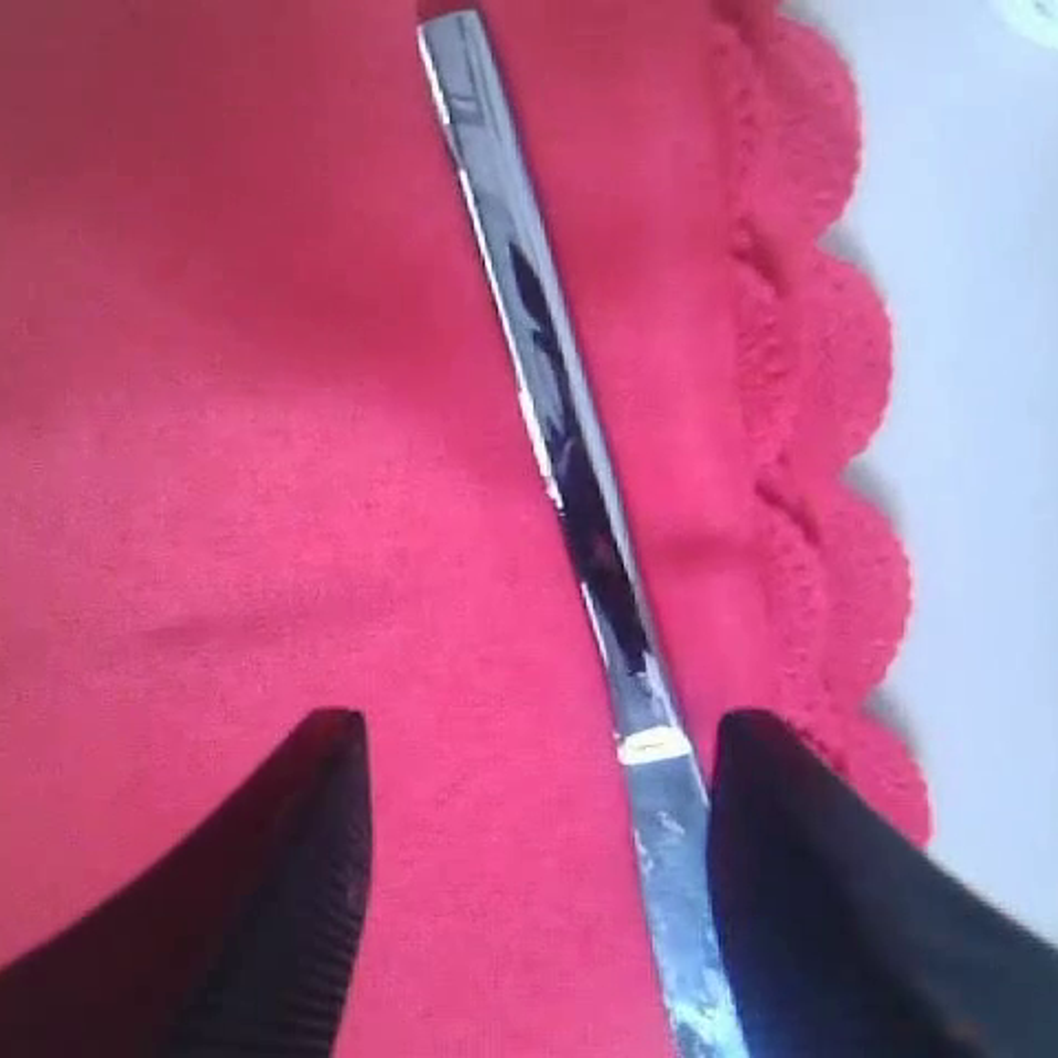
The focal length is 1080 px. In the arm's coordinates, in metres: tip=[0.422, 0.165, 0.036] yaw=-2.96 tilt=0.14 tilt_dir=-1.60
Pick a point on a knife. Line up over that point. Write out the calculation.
Knife: pixel (571, 477)
Where the gripper would land: (531, 634)
Offset right in the picture ~ 0.005 m
Offset up in the picture ~ 0.026 m
Picture right, in the arm's axes = (cos(yaw), sin(yaw)) = (cos(-2.96), sin(-2.96)) = (-0.984, -0.181)
Picture up, in the arm's axes = (-sin(yaw), cos(yaw)) = (0.181, -0.984)
Move = offset right * picture right + offset up * picture up = 0.005 * (-0.984, -0.181) + 0.026 * (0.181, -0.984) = (0.000, -0.026) m
Goal = tip + move = (0.422, 0.165) + (0.000, -0.026) = (0.422, 0.139) m
Length of the move = sqrt(0.000**2 + (-0.026)**2) = 0.026 m
Lined up before the move (within 0.02 m)? 0.026 >= 0.02, so no
